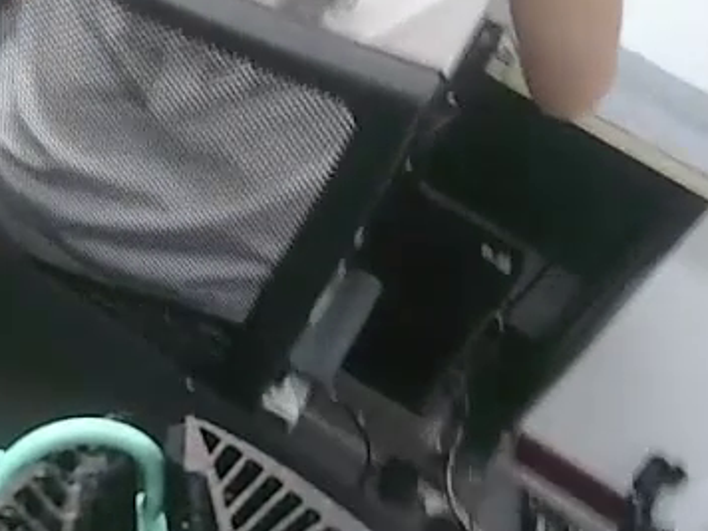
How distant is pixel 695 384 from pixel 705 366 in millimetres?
31

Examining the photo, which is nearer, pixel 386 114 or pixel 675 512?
pixel 386 114

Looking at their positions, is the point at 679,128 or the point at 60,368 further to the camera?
the point at 679,128

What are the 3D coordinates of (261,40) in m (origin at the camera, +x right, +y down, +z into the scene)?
(-0.045, -0.108, 0.441)

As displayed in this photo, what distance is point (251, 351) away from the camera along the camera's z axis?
0.60m

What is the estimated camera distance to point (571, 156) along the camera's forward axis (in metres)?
1.24

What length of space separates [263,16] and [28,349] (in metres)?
0.20

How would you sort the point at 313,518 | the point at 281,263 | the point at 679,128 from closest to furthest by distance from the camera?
1. the point at 313,518
2. the point at 281,263
3. the point at 679,128

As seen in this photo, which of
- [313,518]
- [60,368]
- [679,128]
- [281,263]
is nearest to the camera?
[313,518]

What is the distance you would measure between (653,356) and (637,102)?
1.253 ft

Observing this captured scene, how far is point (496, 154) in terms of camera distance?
124.7 cm

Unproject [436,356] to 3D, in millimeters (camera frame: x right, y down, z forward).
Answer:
(125, 141, 1409)

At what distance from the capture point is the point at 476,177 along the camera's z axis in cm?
126.7

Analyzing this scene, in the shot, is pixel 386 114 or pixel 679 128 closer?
pixel 386 114

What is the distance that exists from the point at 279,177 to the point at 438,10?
0.16m

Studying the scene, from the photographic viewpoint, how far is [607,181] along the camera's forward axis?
1246mm

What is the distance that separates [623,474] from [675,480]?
0.11 m

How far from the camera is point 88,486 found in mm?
120

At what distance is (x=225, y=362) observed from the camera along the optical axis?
0.61m

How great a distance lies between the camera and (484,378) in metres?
1.46

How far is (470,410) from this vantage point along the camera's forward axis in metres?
1.48

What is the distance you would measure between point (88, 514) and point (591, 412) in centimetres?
141.7

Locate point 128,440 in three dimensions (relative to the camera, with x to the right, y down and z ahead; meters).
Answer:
(-0.033, 0.026, 0.130)
